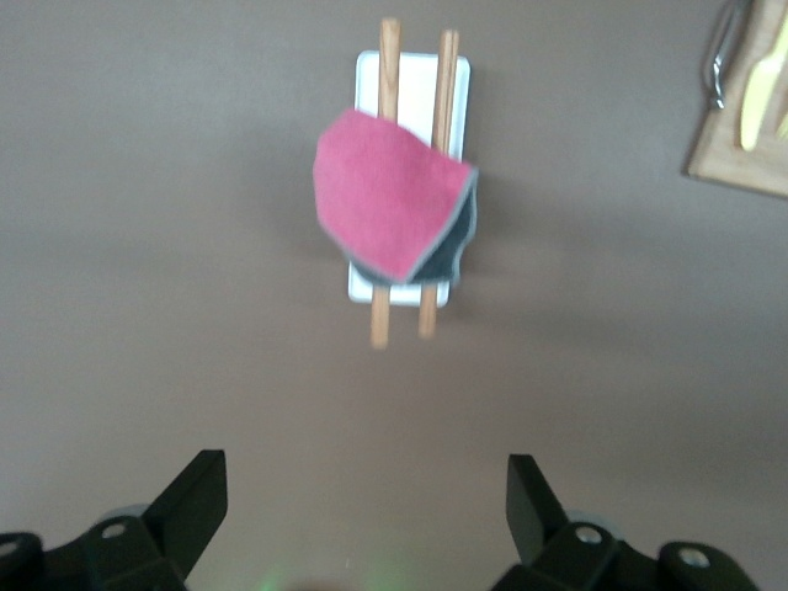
from the fingertips, is the magenta cloth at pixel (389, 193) under 10 centimetres away
(Y/N) -> N
